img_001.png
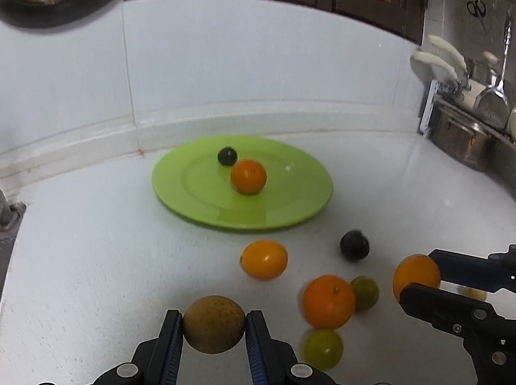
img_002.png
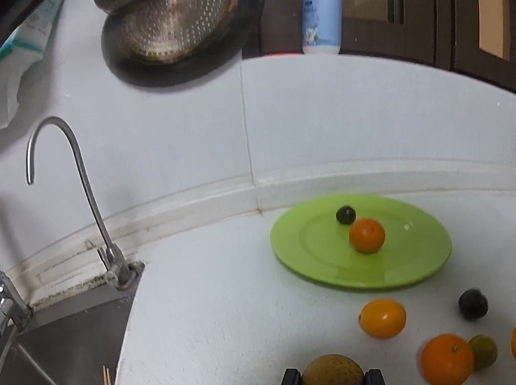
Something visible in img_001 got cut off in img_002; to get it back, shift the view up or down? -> down
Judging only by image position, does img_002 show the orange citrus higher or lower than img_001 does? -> lower
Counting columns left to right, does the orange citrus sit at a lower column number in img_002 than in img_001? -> no
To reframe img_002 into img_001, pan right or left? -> right
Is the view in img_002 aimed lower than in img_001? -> no
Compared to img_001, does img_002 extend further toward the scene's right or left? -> left
